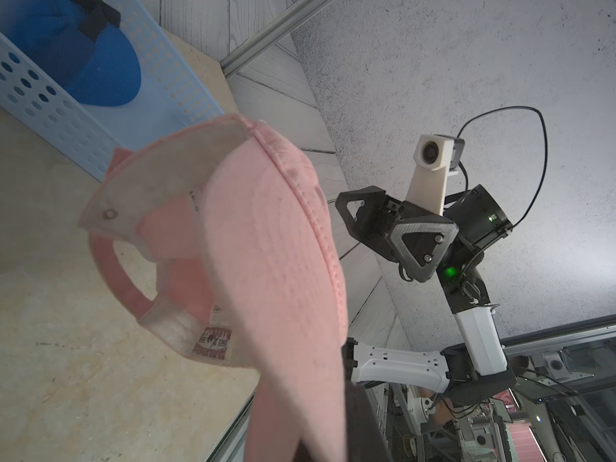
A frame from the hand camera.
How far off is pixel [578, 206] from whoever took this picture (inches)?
23
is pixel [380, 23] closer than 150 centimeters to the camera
yes
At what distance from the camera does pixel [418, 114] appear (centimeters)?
68
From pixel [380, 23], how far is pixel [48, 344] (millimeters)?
851
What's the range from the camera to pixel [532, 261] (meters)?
0.63
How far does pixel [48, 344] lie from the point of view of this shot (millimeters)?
272
